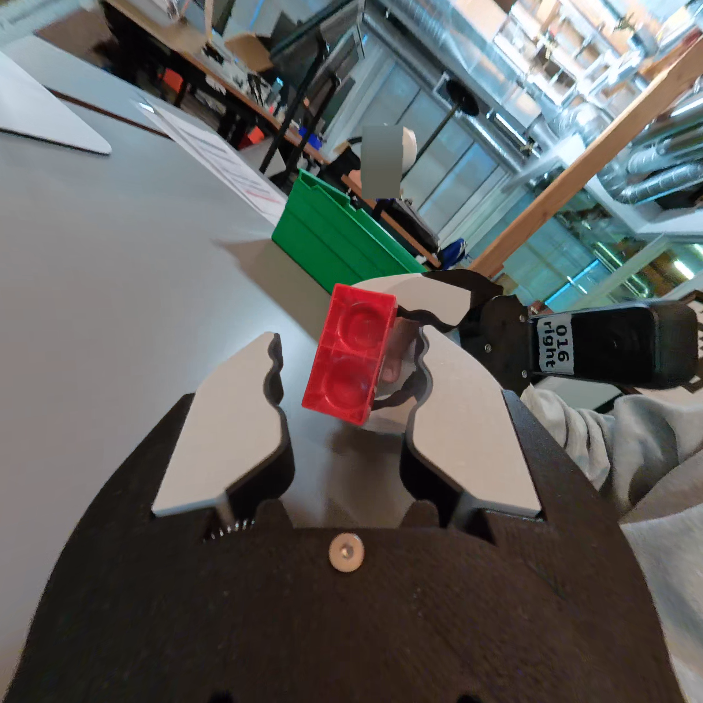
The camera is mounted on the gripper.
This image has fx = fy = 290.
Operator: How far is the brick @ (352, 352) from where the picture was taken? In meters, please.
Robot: 0.139 meters
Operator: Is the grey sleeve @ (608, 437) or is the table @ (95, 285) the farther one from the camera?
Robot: The grey sleeve
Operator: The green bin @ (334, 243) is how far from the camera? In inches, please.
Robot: 15.9 inches
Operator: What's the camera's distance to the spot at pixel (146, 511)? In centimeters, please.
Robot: 6.0 centimeters
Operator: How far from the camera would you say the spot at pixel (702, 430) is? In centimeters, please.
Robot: 30.3 centimeters
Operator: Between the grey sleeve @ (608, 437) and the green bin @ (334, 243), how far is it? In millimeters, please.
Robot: 423 millimeters
